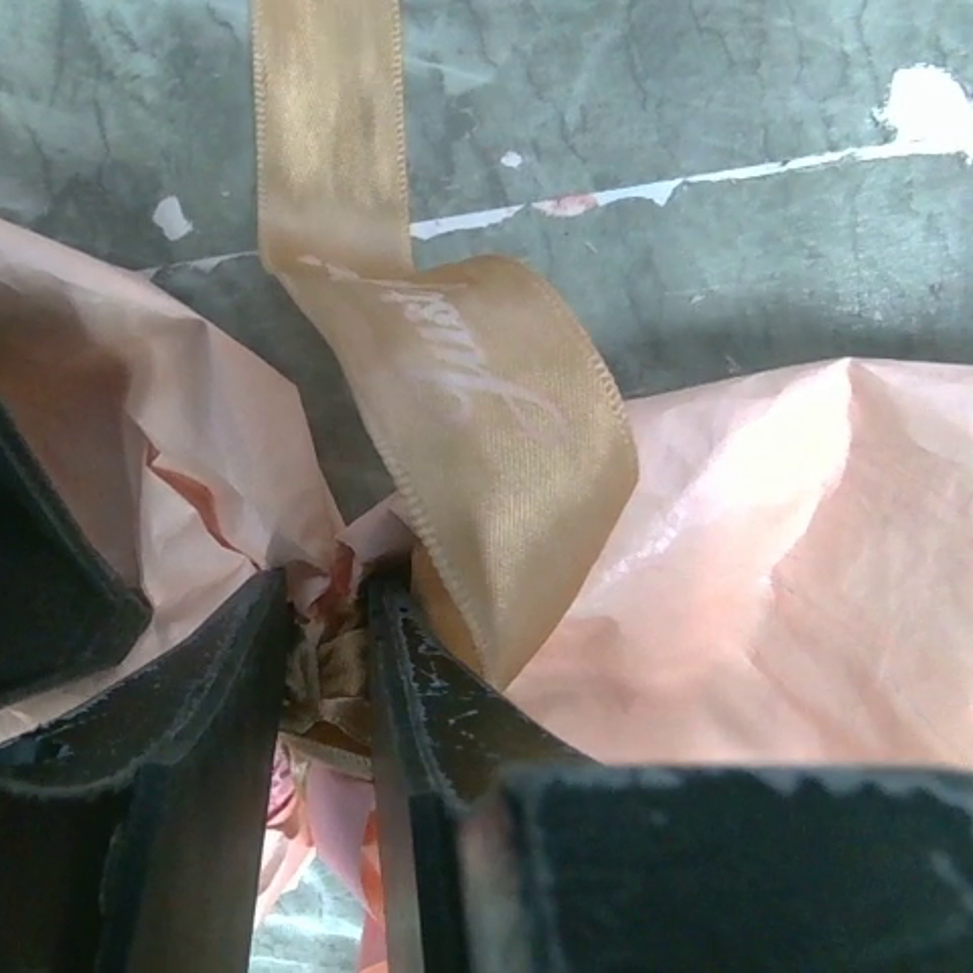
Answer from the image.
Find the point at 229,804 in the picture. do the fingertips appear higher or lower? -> In the picture, the fingertips appear higher than the point at 229,804.
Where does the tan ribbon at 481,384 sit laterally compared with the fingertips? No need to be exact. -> 1 inch right.
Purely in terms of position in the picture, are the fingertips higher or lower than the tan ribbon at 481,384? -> The fingertips are lower in the picture.
